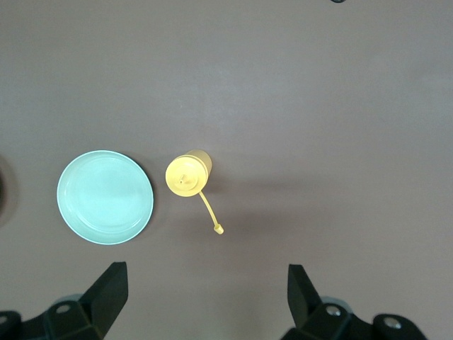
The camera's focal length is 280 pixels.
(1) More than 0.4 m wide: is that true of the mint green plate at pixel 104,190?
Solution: no
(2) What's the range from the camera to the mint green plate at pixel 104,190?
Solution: 57.4 cm
